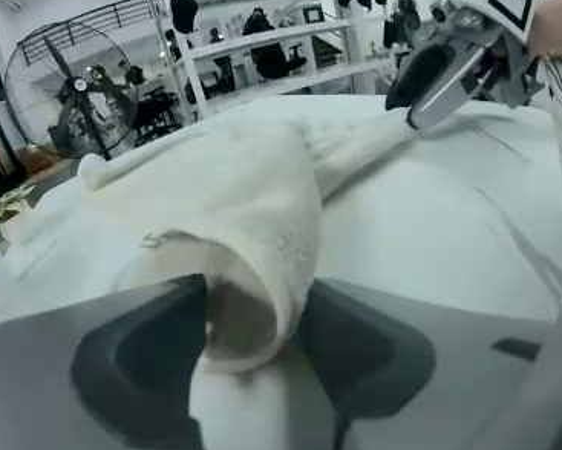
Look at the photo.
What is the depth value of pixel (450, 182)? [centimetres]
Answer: Roughly 16.6 centimetres
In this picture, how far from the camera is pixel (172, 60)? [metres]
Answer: Roughly 1.346 metres
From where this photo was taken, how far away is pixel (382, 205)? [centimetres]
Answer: Roughly 16.7 centimetres
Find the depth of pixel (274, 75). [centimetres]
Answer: Roughly 255.4 centimetres
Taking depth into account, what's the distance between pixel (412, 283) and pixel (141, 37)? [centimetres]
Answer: Roughly 765.0 centimetres
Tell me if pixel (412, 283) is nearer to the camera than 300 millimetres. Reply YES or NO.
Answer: YES
